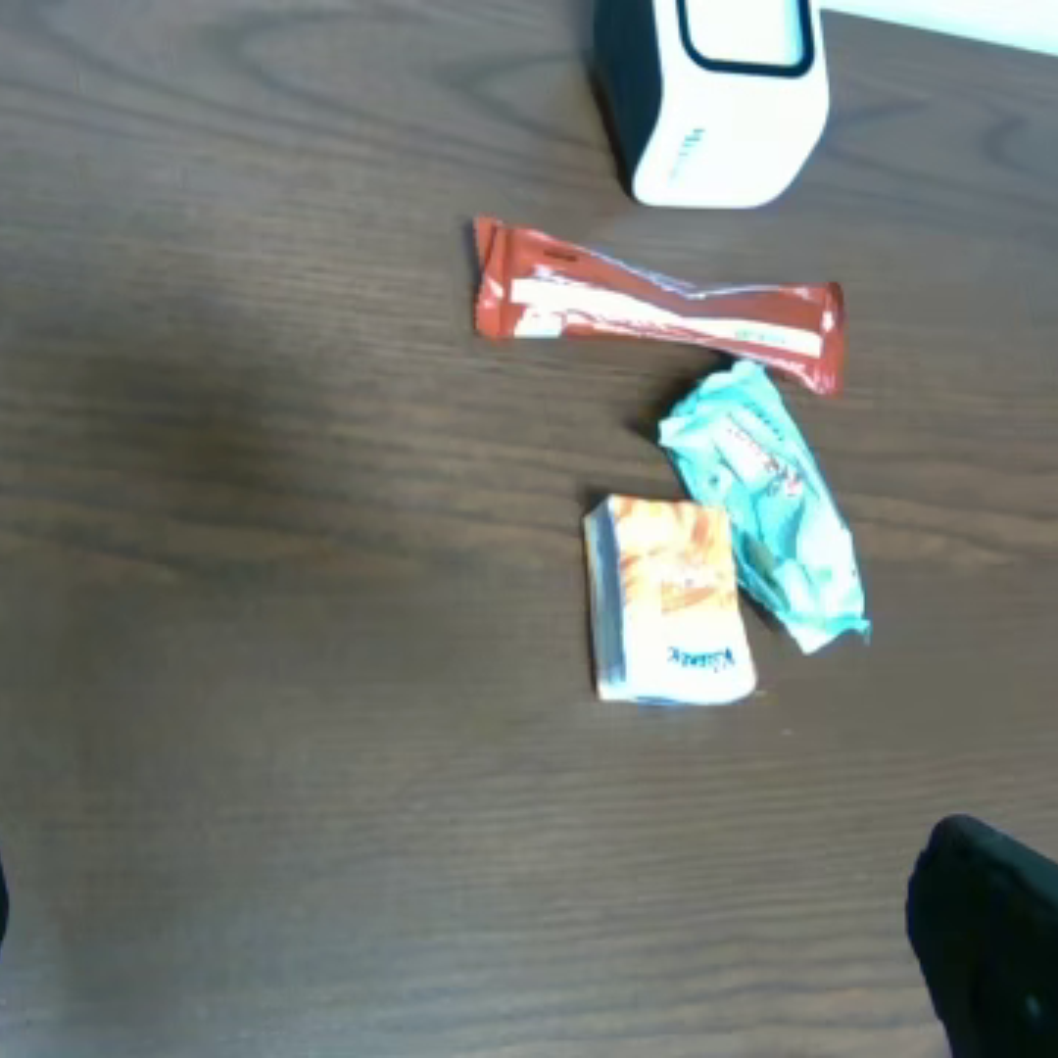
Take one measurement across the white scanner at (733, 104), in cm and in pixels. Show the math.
Physical size ≈ 9.9 cm
Endpoints: (606, 104), (827, 104)
Apparent size = 827 - 606 = 221 px
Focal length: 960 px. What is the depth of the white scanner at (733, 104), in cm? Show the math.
Distance = focal length · physical size / apparent size = 960 · 9.9 / 221 = 43.0 cm
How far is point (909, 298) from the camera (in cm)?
48.2
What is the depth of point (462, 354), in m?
0.392
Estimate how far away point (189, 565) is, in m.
0.327
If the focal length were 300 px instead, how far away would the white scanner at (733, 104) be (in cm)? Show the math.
Distance = focal length · physical size / apparent size = 300 · 9.9 / 221 = 13.4 cm
